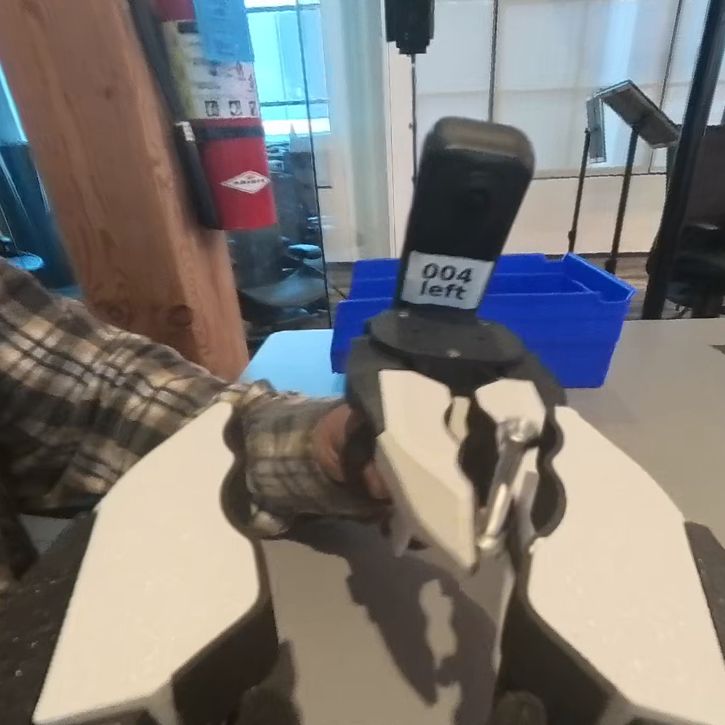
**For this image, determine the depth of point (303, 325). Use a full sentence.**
Point (303, 325) sits 258.6 cm from the camera.

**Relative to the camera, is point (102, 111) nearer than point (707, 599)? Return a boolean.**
false

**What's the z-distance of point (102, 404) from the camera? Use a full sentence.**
From the viewpoint of this photo, point (102, 404) is 39.5 cm away.

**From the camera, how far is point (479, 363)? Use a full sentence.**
From the lens, point (479, 363) is about 21.2 cm away.

